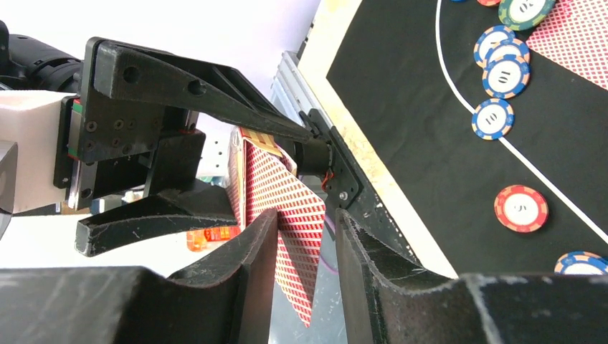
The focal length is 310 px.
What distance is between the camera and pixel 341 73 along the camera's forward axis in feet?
1.685

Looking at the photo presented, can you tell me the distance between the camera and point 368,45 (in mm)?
457

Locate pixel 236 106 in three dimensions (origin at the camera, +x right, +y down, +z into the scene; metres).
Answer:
(-0.042, -0.040, 0.180)

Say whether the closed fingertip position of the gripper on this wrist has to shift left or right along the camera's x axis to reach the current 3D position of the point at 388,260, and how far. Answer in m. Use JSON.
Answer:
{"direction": "right", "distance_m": 0.024}

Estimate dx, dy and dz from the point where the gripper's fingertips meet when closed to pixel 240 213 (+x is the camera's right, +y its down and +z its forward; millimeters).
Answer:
(-40, -4, 40)

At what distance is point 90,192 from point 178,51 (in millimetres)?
528

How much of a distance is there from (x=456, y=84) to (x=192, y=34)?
49.4cm

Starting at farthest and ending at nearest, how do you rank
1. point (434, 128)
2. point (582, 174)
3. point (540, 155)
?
point (434, 128) → point (540, 155) → point (582, 174)

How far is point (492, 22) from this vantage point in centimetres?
30.1

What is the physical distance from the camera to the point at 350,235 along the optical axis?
0.105 meters

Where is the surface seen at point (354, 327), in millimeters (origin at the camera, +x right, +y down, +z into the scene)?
(12, 41, 84)

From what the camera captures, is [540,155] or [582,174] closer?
[582,174]

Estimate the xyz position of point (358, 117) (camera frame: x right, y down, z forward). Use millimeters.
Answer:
(75, -91, 477)

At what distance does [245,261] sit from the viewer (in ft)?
0.270

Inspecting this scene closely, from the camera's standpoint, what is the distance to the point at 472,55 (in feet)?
1.045

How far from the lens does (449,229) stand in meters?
0.342

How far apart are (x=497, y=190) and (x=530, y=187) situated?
1.13 inches

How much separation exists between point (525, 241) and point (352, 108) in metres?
0.298

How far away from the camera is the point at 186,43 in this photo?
1.979ft

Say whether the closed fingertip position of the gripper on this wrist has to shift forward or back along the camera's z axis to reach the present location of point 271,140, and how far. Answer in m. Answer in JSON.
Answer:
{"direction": "forward", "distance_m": 0.032}

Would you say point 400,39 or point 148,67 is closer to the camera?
point 148,67

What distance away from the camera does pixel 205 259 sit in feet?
0.281

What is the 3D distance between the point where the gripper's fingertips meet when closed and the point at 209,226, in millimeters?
88

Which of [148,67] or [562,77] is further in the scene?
[562,77]

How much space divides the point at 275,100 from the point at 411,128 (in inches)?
15.99

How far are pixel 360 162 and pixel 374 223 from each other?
9.4 cm

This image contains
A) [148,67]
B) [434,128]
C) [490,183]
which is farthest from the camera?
[434,128]
